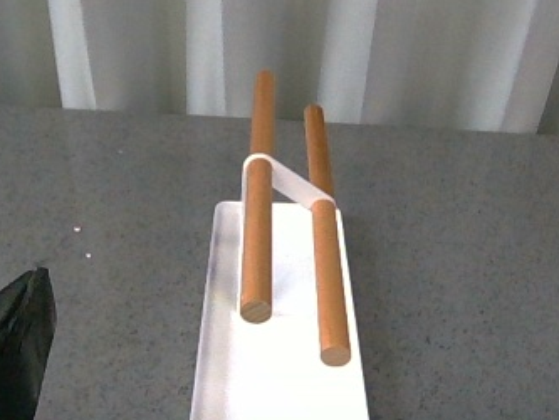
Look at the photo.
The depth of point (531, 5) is 64.1 cm.
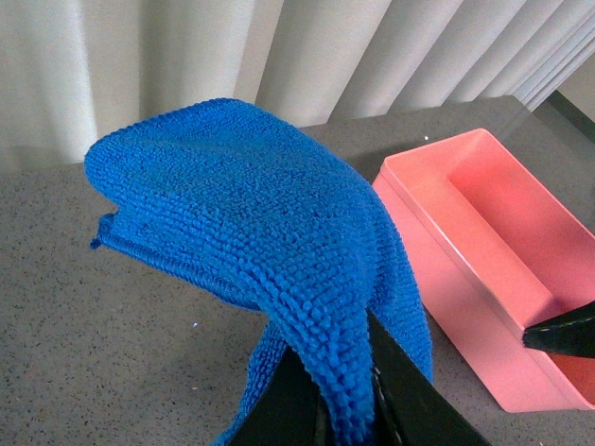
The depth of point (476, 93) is 76.1 cm.
